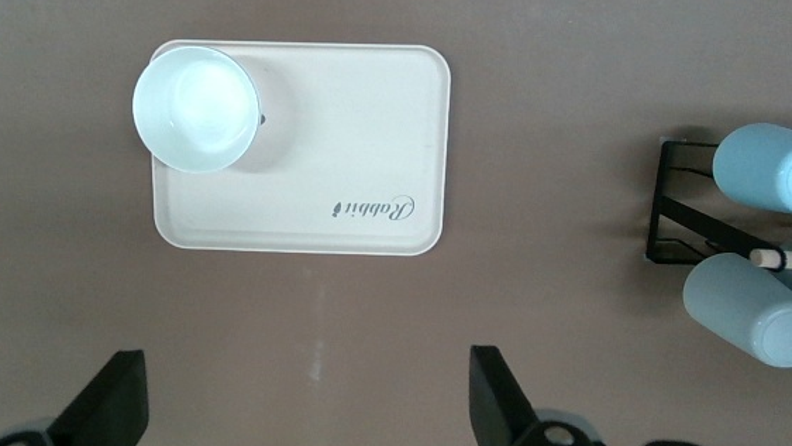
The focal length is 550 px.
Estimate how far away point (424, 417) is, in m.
0.628
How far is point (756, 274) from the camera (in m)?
0.459
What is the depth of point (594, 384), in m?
0.616
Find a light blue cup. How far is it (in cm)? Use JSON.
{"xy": [753, 160], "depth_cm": 44.3}
